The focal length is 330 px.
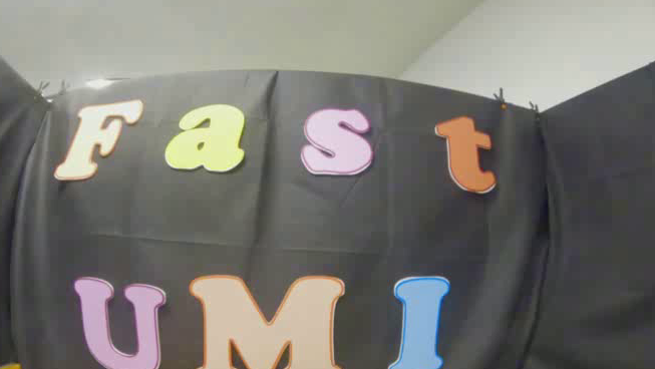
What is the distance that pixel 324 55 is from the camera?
8.703ft

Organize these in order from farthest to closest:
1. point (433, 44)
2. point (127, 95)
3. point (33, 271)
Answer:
point (433, 44)
point (127, 95)
point (33, 271)

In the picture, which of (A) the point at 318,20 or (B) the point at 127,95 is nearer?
(B) the point at 127,95

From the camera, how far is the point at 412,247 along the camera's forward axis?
797 mm

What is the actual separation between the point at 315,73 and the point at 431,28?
1.88 m

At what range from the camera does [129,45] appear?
2.02m

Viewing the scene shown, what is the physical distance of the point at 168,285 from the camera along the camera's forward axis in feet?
2.24

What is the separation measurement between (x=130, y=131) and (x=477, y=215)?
104.5 centimetres

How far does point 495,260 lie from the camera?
32.32 inches

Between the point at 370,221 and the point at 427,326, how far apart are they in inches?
13.42

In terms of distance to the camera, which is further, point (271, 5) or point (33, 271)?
point (271, 5)

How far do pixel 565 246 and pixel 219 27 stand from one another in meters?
2.54

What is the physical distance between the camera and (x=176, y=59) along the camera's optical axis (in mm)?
2371

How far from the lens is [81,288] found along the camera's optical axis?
0.63 m

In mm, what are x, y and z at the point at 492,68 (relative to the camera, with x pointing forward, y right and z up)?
(1662, 970, 839)

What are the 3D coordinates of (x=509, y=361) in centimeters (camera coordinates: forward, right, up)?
(71.8, 55.9, -55.3)

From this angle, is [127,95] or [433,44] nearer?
[127,95]

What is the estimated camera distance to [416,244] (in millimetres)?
801

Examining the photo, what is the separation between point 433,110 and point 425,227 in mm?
448

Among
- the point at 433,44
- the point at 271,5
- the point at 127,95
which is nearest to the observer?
the point at 127,95

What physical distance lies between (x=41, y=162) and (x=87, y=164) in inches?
8.56

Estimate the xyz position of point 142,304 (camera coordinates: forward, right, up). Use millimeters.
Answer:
(652, -455, -313)

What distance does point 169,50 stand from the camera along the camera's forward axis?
222.4 cm
